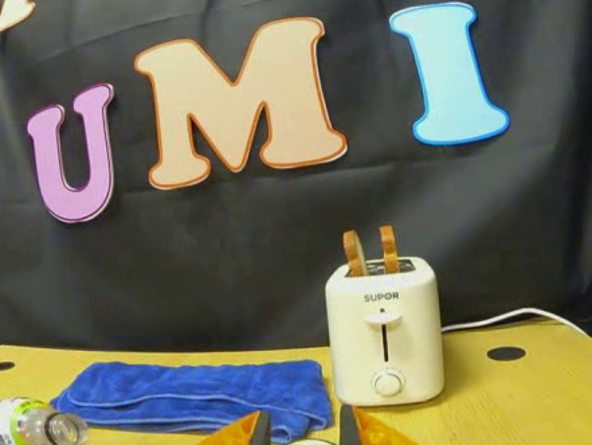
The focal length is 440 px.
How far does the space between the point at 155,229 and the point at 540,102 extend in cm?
79.5

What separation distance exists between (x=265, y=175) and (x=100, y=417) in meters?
0.559

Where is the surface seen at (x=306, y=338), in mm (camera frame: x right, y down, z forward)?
(21, 260, 824)

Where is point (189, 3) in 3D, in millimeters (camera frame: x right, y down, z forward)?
(-250, -579, 863)

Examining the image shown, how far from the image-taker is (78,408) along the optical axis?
47.2 centimetres

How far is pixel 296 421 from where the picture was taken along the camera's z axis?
428mm

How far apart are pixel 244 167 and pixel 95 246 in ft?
1.300

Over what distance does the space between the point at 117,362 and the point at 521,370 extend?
59.0cm

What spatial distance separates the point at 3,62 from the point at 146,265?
85.8 centimetres

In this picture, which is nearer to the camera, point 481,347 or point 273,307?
point 481,347

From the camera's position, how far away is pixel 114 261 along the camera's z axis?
87.7cm

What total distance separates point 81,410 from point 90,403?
18 mm

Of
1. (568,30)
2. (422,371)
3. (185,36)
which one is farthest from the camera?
(185,36)

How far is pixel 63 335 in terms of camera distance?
89.6 cm

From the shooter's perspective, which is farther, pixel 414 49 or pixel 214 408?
pixel 414 49

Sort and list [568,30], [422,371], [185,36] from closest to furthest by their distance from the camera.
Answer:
[422,371] → [568,30] → [185,36]

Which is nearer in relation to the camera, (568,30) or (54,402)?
(54,402)

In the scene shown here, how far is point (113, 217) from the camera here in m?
0.876

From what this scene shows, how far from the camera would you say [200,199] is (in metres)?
0.838

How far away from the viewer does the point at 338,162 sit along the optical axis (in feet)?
2.586

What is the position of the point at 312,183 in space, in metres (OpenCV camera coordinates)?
(0.030, -0.082, 0.796)

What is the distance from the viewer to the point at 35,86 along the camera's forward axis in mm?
936

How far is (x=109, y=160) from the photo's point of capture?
2.875 feet
